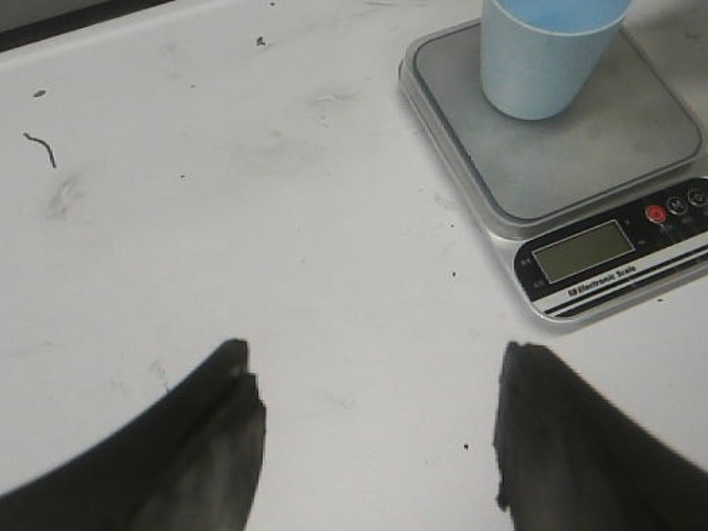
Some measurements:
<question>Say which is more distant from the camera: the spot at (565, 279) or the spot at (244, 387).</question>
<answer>the spot at (565, 279)</answer>
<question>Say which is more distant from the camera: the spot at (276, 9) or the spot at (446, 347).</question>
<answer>the spot at (276, 9)</answer>
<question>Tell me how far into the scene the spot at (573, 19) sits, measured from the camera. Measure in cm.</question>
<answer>37.7 centimeters</answer>
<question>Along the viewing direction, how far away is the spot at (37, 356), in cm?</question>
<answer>38.6 centimeters</answer>
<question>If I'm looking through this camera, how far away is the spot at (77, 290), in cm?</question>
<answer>40.2 centimeters</answer>
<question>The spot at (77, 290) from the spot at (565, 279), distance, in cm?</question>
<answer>27.0 centimeters</answer>
